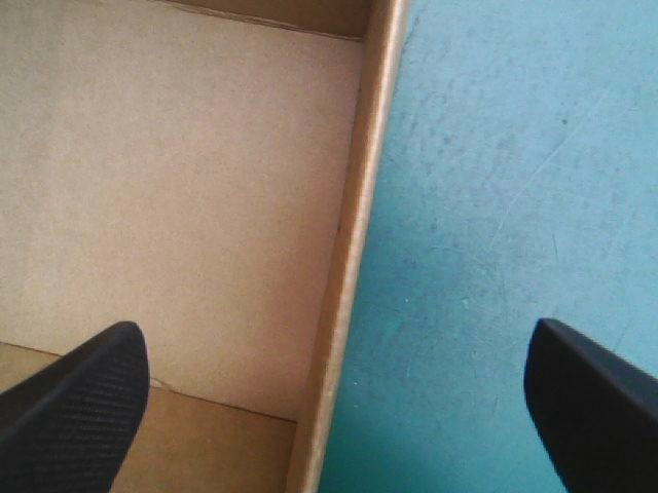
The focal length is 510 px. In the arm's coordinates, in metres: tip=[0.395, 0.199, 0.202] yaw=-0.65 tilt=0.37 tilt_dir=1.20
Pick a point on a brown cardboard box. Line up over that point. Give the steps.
Brown cardboard box: at (179, 192)
Going straight down, the gripper lands at: (337, 344)
Error right in the picture ≈ -0.085 m
Error up in the picture ≈ 0.044 m
Picture right, in the arm's axes = (cos(yaw), sin(yaw)) = (cos(-0.65), sin(-0.65)) = (0.796, -0.605)
Picture up, in the arm's axes = (-sin(yaw), cos(yaw)) = (0.605, 0.796)
Move = error right × picture right + error up × picture up = -0.085 × (0.796, -0.605) + 0.044 × (0.605, 0.796) = (-0.041, 0.086) m
New position = tip + move = (0.395, 0.199) + (-0.041, 0.086) = (0.354, 0.285) m
Length of the move = √((-0.041)² + 0.086²) = 0.095 m
Already lined up (within 0.02 m)? 0.095 ≥ 0.02, so no
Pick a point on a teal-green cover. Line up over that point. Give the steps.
Teal-green cover: at (515, 213)
Going straight down, the gripper lands at: (337, 344)
Error right in the picture ≈ 0.071 m
Error up in the picture ≈ 0.037 m
Picture right, in the arm's axes = (cos(yaw), sin(yaw)) = (cos(-0.65), sin(-0.65)) = (0.796, -0.605)
Picture up, in the arm's axes = (-sin(yaw), cos(yaw)) = (0.605, 0.796)
Move = error right × picture right + error up × picture up = 0.071 × (0.796, -0.605) + 0.037 × (0.605, 0.796) = (0.079, -0.014) m
New position = tip + move = (0.395, 0.199) + (0.079, -0.014) = (0.474, 0.185) m
Length of the move = √(0.079² + (-0.014)²) = 0.080 m
Already lined up (within 0.02 m)? 0.080 ≥ 0.02, so no
